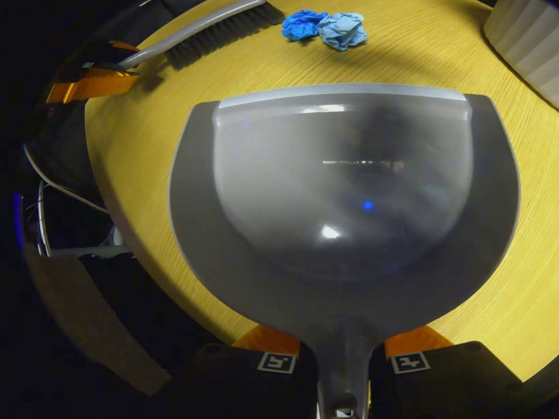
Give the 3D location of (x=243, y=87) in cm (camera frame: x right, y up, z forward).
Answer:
(-3.7, 11.2, 15.5)

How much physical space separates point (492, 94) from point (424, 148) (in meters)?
0.10

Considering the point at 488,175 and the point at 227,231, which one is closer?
the point at 488,175

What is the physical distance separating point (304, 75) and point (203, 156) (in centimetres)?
10.1

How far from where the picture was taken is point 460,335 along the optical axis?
105 millimetres

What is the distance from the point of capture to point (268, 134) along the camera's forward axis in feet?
0.47

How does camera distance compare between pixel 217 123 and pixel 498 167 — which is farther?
pixel 217 123

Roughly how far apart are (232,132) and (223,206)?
60mm

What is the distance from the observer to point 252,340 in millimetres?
86

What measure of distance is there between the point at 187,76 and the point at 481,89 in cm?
27.6

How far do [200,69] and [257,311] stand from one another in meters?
0.24

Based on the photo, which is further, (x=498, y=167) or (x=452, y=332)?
(x=452, y=332)

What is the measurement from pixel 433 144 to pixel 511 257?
119mm

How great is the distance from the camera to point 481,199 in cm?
9.1

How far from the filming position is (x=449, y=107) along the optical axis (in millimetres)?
99

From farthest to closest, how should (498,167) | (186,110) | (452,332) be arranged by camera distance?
(186,110)
(452,332)
(498,167)

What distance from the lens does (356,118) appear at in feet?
0.40

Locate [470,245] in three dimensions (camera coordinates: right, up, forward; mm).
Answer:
(107, -26, 89)

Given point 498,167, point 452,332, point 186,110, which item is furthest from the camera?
point 186,110

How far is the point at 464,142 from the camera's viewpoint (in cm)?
10.2

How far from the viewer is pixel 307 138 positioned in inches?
5.29

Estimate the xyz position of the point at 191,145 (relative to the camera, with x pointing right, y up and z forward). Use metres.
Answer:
(-0.063, 0.048, 0.137)

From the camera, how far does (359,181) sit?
0.13m
